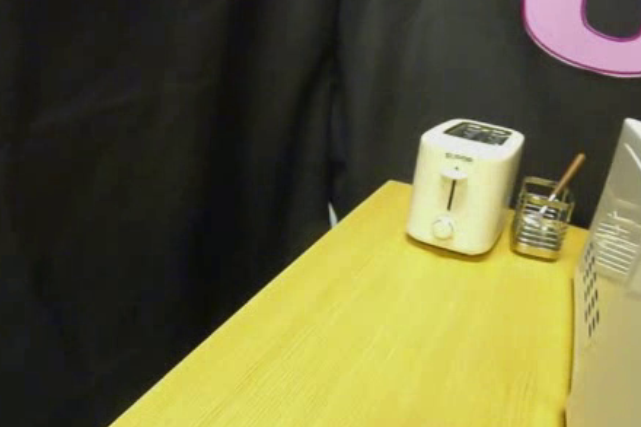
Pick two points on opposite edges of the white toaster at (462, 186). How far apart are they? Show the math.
Real size ≈ 13.5 cm
Endpoints: (412, 175), (510, 198)
Apparent size = √((510 - 412)² + (198 - 175)²) = 101 px
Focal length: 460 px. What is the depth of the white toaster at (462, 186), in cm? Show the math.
Depth = focal length × real size / apparent size = 460 × 13.5 / 101 = 61.5 cm
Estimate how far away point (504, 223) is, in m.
0.669
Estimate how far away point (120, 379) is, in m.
0.560
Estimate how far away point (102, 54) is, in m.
0.387
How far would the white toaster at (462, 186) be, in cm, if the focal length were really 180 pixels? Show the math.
Depth = focal length × real size / apparent size = 180 × 13.5 / 101 = 24.1 cm
